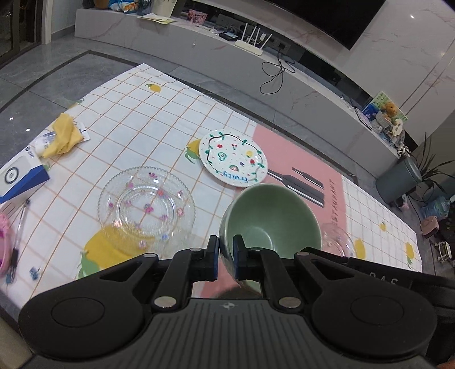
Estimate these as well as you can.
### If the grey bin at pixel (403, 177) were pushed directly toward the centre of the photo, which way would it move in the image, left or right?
left

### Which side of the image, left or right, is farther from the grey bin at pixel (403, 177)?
left

